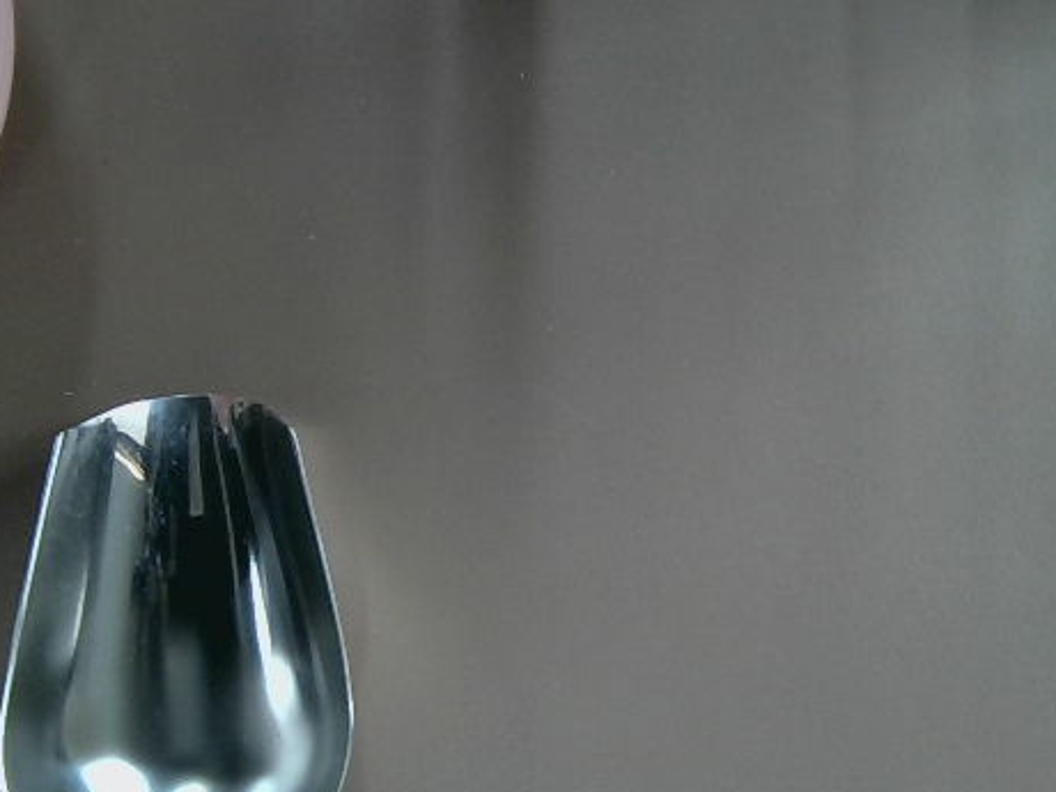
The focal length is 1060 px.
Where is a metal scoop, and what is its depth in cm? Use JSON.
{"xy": [177, 728], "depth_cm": 30.9}
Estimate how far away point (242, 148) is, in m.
0.33
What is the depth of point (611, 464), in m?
0.34
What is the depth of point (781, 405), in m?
0.34
